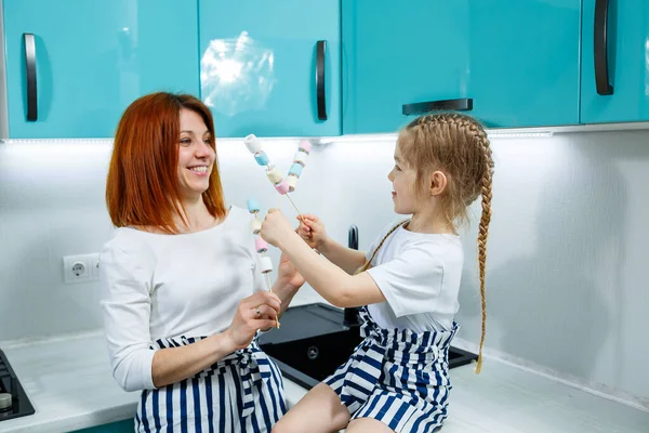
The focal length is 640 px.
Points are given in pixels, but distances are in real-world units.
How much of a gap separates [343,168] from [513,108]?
3.28 ft

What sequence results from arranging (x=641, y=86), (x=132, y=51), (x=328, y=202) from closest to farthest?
(x=641, y=86)
(x=132, y=51)
(x=328, y=202)

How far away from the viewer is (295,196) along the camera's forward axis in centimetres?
225

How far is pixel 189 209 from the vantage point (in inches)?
51.7

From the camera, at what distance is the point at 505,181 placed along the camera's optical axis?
1.66 metres

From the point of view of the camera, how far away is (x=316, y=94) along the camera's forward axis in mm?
1754

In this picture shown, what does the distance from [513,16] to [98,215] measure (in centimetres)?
126

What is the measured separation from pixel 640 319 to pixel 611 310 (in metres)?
0.07

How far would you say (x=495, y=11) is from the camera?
4.25 feet

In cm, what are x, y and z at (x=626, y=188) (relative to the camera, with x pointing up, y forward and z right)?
(6, 139, 65)

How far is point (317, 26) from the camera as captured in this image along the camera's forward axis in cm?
173

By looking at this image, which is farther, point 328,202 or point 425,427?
point 328,202

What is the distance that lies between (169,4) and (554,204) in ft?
3.43

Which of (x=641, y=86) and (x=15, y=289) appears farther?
(x=15, y=289)

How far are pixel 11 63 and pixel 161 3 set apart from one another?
1.22 ft

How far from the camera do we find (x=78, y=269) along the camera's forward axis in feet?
6.06

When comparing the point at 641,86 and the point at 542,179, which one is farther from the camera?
the point at 542,179

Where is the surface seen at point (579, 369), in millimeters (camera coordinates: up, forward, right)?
(-363, 1520, 604)

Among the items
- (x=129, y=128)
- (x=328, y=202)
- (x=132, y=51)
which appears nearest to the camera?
(x=129, y=128)

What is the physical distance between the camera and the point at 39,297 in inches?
71.3

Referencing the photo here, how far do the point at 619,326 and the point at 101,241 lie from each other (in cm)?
140

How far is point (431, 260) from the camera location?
1.18 metres

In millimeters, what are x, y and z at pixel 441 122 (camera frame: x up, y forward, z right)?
(180, 1234, 226)
